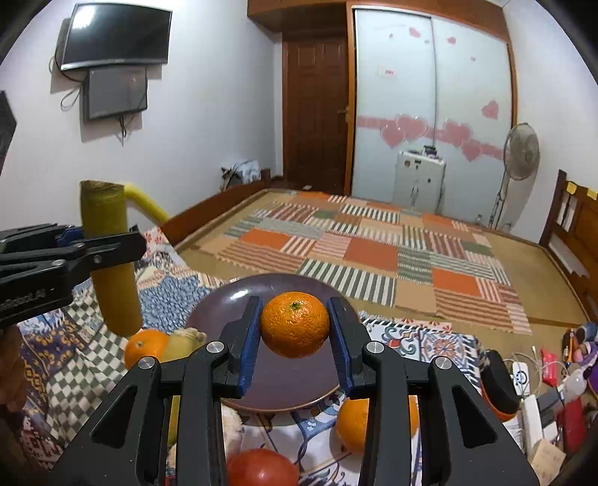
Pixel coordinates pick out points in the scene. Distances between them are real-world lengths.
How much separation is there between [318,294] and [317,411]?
14.8 cm

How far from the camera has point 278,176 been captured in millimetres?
2908

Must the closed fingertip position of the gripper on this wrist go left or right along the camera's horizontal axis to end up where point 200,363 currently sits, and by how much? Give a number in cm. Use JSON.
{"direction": "left", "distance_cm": 3.2}

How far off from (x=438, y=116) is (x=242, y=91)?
1.790 m

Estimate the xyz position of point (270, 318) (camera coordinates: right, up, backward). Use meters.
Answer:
(-0.010, -0.032, -0.101)

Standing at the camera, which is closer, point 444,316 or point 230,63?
point 444,316

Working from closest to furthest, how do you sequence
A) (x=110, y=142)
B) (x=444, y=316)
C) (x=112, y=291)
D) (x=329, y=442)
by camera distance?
(x=112, y=291) < (x=329, y=442) < (x=444, y=316) < (x=110, y=142)

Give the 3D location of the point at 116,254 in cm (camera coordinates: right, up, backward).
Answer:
(-10.0, -0.3, -10.4)

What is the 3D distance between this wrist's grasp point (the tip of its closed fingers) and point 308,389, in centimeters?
10.2

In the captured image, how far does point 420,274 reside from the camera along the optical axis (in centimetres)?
65.2

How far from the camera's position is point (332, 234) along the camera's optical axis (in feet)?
2.896

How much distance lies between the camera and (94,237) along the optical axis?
0.316 ft

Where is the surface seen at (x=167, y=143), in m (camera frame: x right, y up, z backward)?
(-0.824, 0.693, -1.254)

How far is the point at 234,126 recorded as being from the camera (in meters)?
1.889

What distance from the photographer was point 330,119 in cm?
230.5

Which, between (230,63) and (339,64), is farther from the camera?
(339,64)

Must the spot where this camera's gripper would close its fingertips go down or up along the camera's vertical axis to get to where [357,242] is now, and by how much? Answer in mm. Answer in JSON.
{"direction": "up", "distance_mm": 58}

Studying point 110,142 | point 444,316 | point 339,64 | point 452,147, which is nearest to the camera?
point 444,316

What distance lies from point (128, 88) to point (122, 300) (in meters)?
1.343

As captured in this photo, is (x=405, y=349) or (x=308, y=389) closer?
(x=308, y=389)

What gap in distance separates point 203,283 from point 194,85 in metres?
1.679

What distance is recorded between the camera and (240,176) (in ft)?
5.990

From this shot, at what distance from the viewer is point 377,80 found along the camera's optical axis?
1.469m

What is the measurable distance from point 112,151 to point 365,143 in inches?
74.48

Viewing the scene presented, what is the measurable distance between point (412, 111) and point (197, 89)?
172.1cm

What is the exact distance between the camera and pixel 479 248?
2.573ft

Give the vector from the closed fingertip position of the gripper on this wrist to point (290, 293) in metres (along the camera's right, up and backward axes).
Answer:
(-0.002, 0.015, 0.018)
